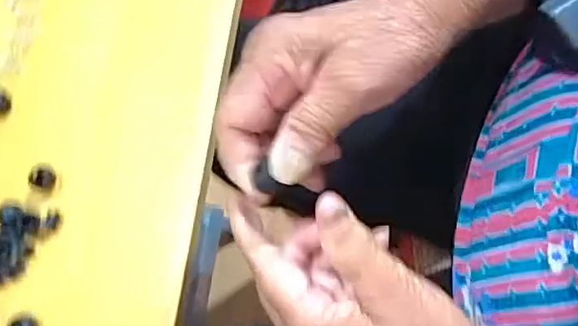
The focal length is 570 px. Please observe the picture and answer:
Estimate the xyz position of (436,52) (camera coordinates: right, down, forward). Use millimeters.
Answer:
(73, -53, 276)

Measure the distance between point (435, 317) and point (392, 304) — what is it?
0.02 meters

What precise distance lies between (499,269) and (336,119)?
117 millimetres

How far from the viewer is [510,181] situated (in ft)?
0.97

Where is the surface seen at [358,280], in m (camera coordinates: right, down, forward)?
(0.033, 0.055, 0.260)

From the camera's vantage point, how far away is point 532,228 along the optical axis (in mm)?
264

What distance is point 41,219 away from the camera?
1.318 feet

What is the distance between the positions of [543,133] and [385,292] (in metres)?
0.12

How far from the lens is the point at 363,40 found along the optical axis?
10.33 inches

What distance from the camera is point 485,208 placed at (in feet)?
1.04

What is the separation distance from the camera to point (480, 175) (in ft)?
1.11

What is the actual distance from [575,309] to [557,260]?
0.02 metres

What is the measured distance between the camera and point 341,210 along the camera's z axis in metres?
0.26

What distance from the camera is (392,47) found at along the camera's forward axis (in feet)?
0.87

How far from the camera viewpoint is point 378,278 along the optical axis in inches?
10.07

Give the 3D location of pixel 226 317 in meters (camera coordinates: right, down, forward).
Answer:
(-0.041, 0.107, 0.393)
